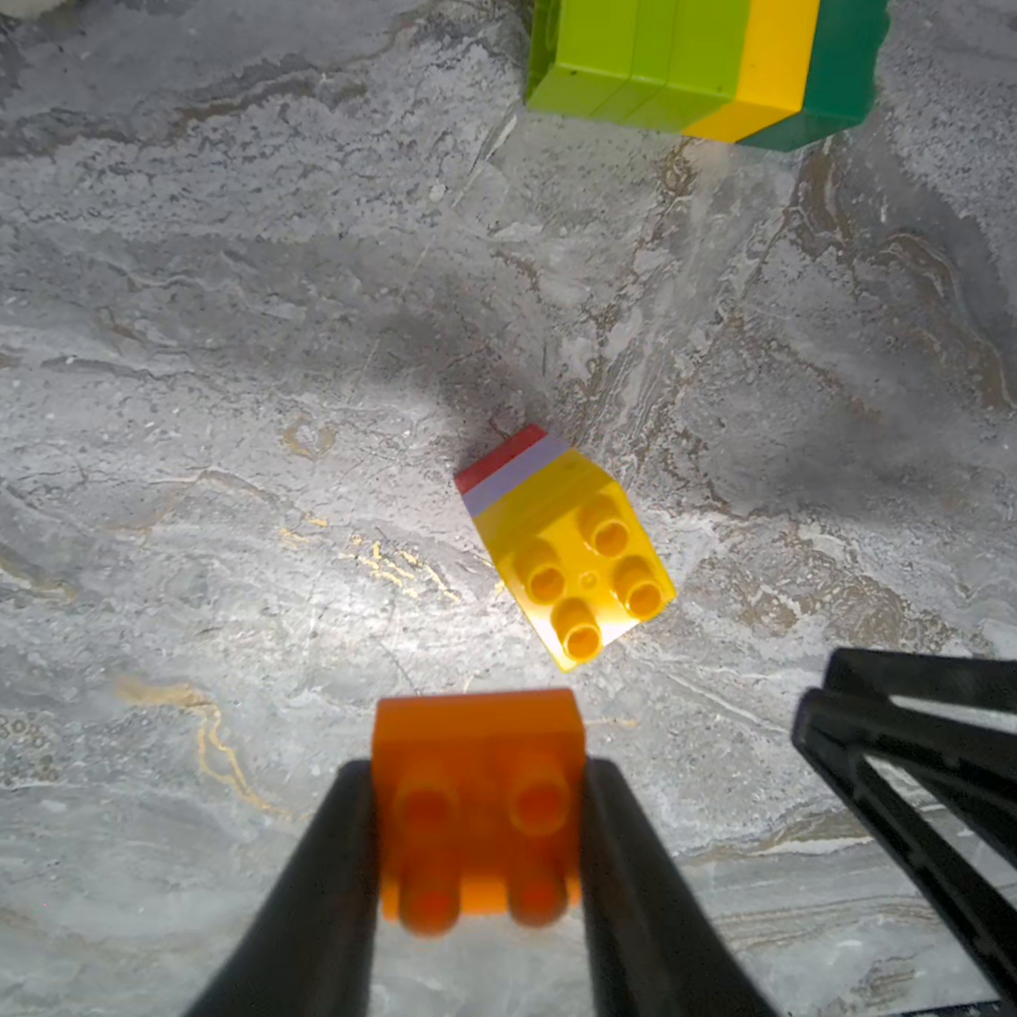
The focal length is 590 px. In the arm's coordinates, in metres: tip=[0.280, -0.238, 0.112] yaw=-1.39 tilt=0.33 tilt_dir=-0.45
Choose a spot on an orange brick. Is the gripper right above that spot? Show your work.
Orange brick: pixel (481, 812)
Where the gripper would land: (484, 797)
Offset right in the picture ≈ -0.002 m
Offset up in the picture ≈ 0.004 m
Picture right, in the arm's axes = (cos(yaw), sin(yaw)) = (cos(-1.39), sin(-1.39)) = (0.180, -0.984)
Picture up, in the arm's axes = (-sin(yaw), cos(yaw)) = (0.984, 0.180)
Move = offset right · picture right + offset up · picture up = -0.002 · (0.180, -0.984) + 0.004 · (0.984, 0.180) = (0.004, 0.003) m
New position = tip + move = (0.280, -0.238) + (0.004, 0.003) = (0.284, -0.235) m
Distance to move = √(0.004² + 0.003²) = 0.005 m
Lined up (within 0.02 m)? 0.005 < 0.02, so yes
